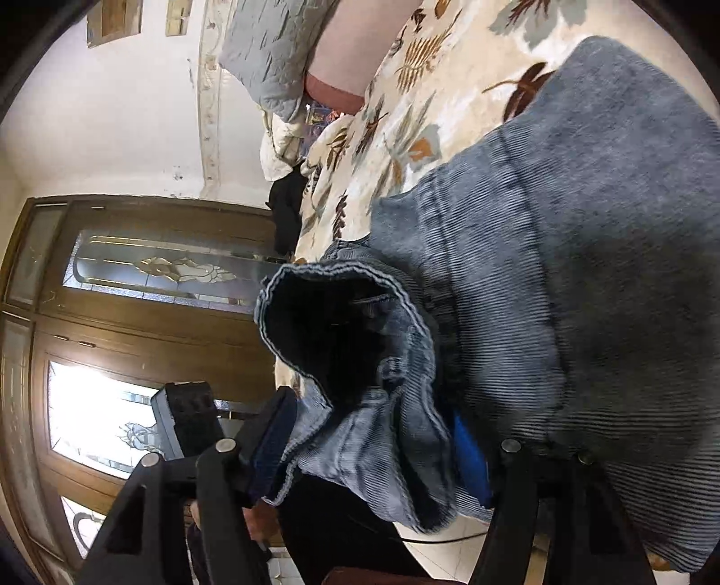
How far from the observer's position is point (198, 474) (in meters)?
0.060

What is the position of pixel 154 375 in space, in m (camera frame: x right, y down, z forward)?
(-0.972, 0.268, 0.987)

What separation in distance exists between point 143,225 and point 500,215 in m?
1.652

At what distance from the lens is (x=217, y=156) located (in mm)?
1036

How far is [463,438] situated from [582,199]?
0.324ft

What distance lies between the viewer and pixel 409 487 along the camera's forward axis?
10.2 cm

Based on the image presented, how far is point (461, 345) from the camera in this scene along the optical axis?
12.6cm

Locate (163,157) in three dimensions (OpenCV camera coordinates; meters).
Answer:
(-1.046, -0.829, 0.964)

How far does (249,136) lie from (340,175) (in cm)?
77.5

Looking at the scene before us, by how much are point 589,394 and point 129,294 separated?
1.572 metres

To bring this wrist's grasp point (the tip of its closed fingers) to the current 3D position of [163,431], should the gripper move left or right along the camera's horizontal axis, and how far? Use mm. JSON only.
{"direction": "left", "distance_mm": 191}

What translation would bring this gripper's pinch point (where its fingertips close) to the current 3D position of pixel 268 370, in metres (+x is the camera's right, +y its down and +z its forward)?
(-0.455, 0.213, 1.111)

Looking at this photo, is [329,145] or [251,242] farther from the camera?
[251,242]

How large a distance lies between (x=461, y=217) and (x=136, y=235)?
5.322ft

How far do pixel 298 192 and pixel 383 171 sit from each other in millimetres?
665

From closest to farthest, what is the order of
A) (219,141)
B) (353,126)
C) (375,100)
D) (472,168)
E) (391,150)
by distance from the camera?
1. (472,168)
2. (391,150)
3. (375,100)
4. (353,126)
5. (219,141)

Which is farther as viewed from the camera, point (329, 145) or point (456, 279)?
point (329, 145)

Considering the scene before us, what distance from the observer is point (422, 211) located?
0.513 ft

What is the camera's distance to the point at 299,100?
568 mm

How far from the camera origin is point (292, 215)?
0.884m

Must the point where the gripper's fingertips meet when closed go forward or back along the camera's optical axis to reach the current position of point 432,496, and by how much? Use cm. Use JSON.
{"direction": "back", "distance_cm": 3.1}

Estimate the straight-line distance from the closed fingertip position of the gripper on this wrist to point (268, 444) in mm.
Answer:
58

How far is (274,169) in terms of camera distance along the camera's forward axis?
31.94 inches

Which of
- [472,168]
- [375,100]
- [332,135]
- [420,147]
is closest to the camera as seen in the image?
[472,168]

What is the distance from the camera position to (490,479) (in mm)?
65

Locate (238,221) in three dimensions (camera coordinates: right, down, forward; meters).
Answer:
(-0.675, -0.516, 1.309)

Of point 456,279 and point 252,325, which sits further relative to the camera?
point 252,325
